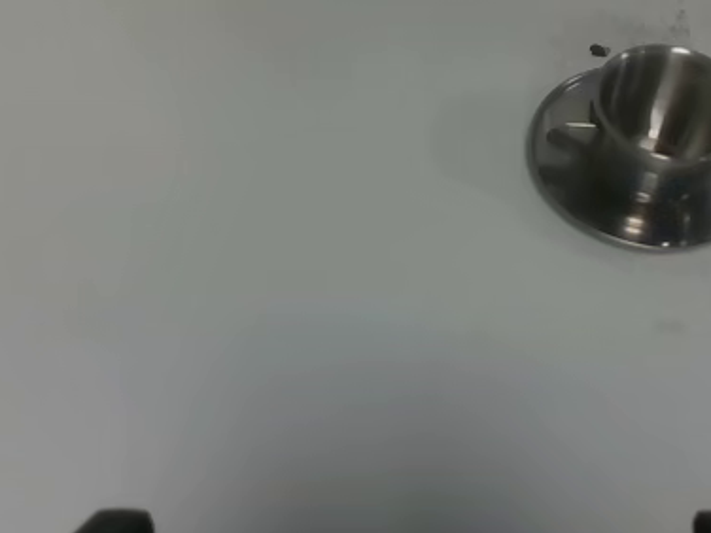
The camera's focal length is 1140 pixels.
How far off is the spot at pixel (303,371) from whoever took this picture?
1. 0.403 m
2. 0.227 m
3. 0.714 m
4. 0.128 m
1.
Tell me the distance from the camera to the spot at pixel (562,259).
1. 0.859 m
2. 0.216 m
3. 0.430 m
3.
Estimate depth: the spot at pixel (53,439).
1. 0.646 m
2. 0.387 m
2.
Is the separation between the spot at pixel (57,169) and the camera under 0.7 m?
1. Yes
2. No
1.
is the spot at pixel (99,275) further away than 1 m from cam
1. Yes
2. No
2.
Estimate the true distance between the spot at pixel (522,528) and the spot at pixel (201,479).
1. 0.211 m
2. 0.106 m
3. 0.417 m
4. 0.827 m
2.
